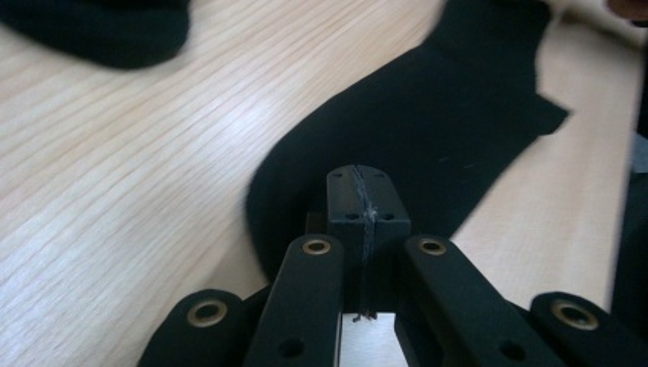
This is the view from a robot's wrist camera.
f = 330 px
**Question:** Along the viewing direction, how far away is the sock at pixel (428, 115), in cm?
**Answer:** Depth: 16.6 centimetres.

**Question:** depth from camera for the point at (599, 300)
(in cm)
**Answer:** About 14.4 centimetres from the camera.

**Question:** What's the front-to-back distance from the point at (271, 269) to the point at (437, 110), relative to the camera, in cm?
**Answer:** Something like 6.1 centimetres.

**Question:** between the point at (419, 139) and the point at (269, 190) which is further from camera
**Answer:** Probably the point at (419, 139).

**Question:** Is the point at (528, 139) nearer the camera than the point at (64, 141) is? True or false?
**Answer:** false

